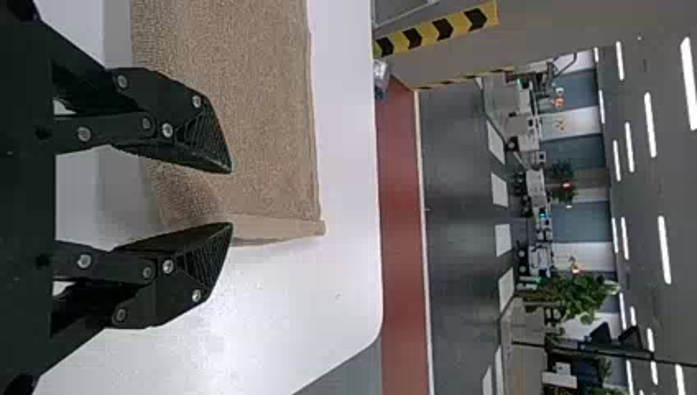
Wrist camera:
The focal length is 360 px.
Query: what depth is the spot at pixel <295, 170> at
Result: 0.330m
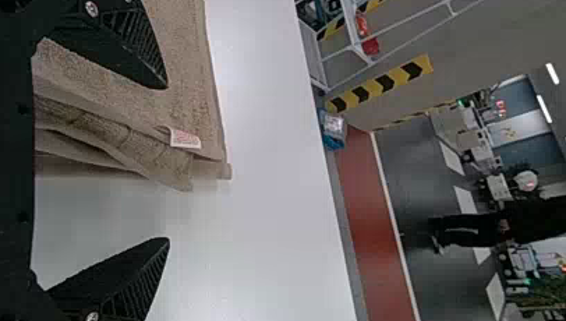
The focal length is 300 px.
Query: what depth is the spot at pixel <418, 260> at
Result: 3.180m
